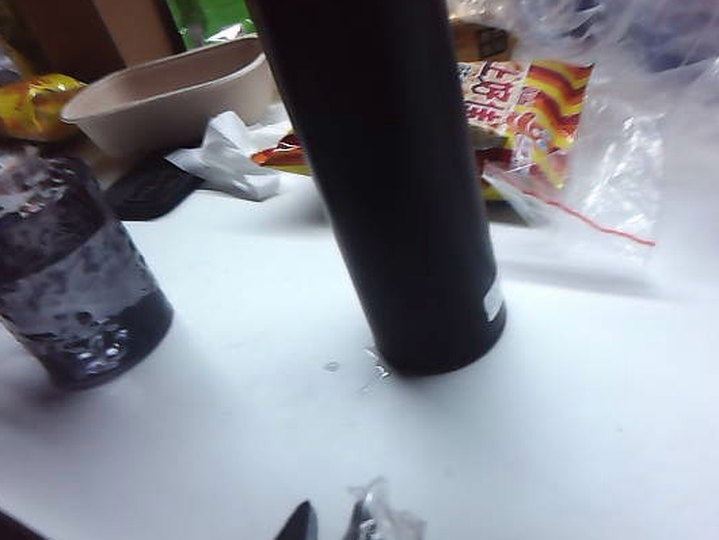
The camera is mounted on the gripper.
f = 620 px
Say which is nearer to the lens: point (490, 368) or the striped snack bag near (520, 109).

point (490, 368)

